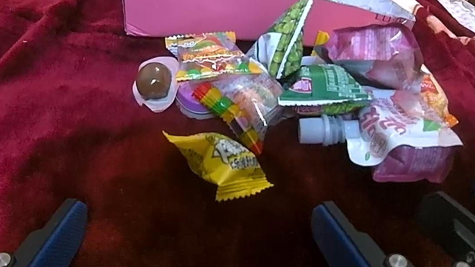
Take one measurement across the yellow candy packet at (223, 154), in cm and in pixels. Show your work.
Real span ~ 2.2 cm
Opposite edges: (197, 175), (238, 143)
Span in the image = sqrt((238 - 197)**2 + (175 - 143)**2) = 52 px
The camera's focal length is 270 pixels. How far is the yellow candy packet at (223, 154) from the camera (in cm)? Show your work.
Distance from the camera = focal length * real span / span in the image = 270 * 2.2 / 52 = 11.4 cm
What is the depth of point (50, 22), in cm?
19.0
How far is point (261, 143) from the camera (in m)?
0.144
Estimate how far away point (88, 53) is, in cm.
19.1
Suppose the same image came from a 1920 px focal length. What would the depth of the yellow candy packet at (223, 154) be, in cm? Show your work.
Distance from the camera = focal length * real span / span in the image = 1920 * 2.2 / 52 = 81.2 cm
